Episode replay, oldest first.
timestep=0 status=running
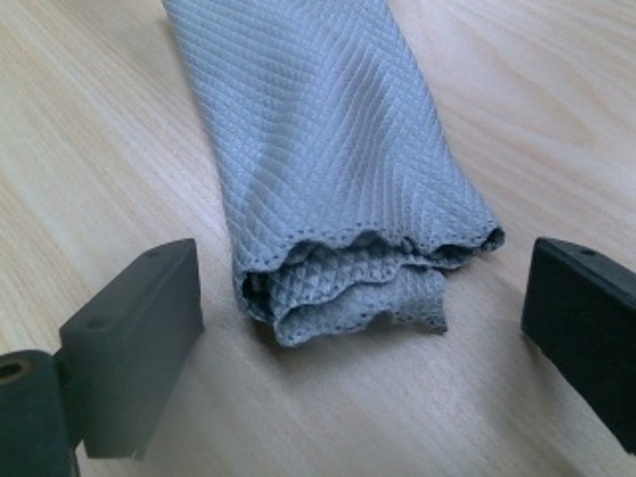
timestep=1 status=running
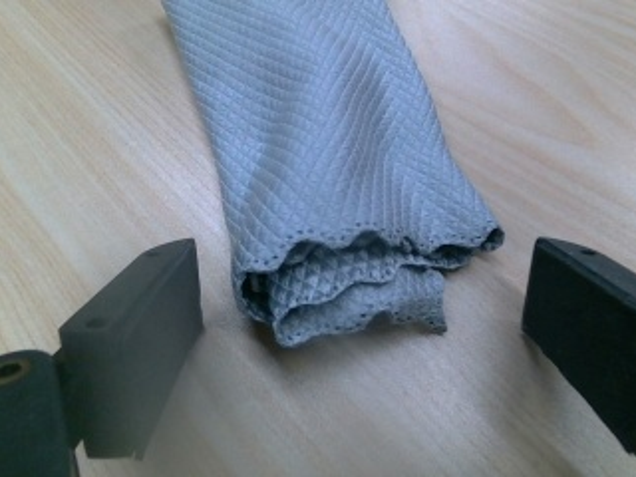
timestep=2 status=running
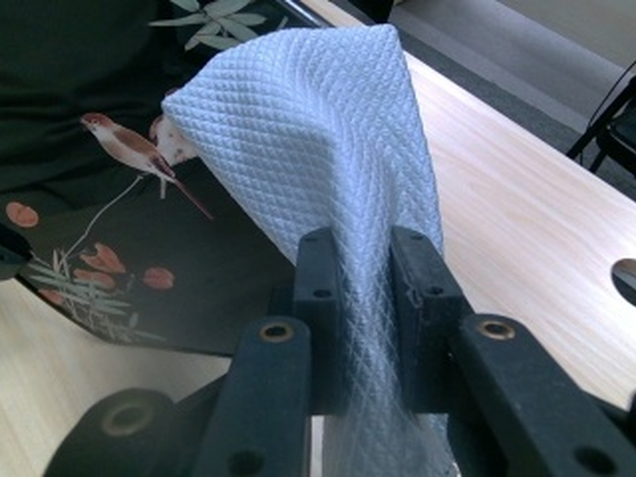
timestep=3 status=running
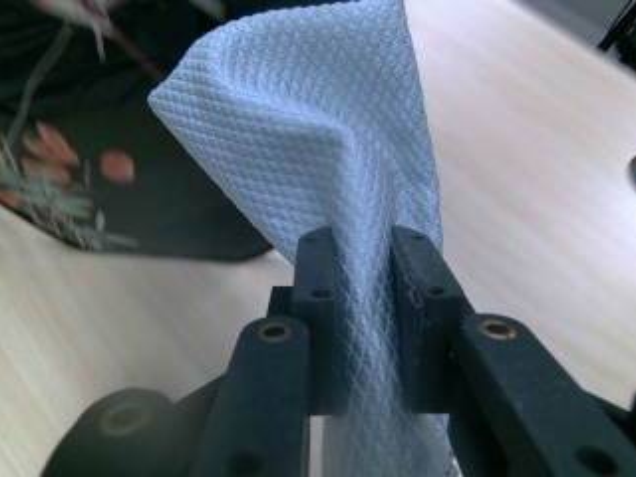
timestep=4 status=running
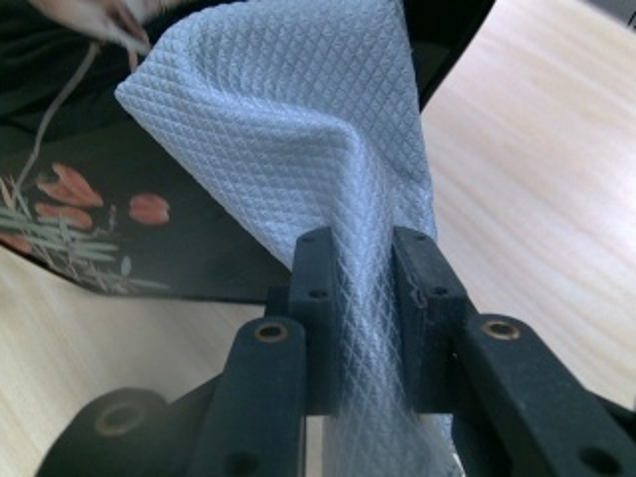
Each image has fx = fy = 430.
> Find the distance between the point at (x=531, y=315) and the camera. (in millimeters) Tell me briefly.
The point at (x=531, y=315) sits about 240 mm away.
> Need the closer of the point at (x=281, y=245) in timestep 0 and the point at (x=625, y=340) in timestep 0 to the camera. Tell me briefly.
It looks like the point at (x=625, y=340) in timestep 0 is nearer.
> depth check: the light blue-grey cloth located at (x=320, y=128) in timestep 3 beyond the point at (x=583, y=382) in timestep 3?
no
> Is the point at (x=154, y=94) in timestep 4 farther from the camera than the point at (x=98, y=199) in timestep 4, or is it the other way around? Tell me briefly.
I'd go with the point at (x=98, y=199) in timestep 4.
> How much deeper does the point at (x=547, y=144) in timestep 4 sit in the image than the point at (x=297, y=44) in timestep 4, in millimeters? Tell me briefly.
Close to 197 mm.
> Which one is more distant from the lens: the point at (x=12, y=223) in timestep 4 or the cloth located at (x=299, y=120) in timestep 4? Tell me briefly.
My answer is the point at (x=12, y=223) in timestep 4.
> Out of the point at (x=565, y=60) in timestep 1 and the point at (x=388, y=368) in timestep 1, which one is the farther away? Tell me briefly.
My answer is the point at (x=565, y=60) in timestep 1.
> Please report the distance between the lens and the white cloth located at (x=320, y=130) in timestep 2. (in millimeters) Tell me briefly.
106 mm or so.
